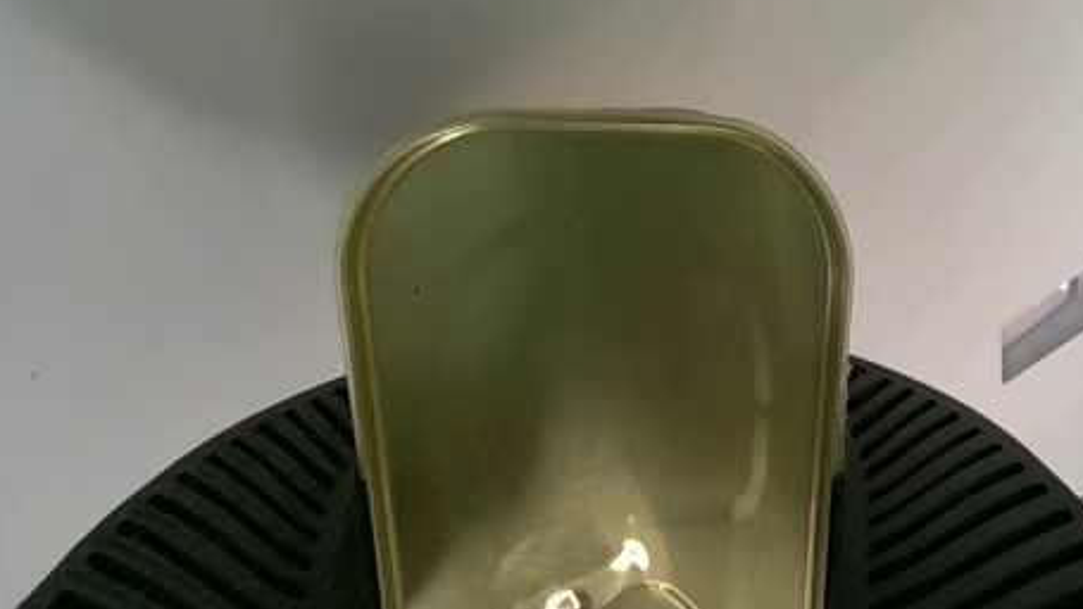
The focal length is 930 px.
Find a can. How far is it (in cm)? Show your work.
Position in the image: (596, 298)
Edge pixels: (367, 486), (829, 486)
Span in pixels = 829 - 367 = 462 px
Real span ~ 5.3 cm
Depth = focal length * real span / span in pixels = 930 * 5.3 / 462 = 10.7 cm
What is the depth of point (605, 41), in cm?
15.1
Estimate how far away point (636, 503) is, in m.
0.109
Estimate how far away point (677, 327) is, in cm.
10.3
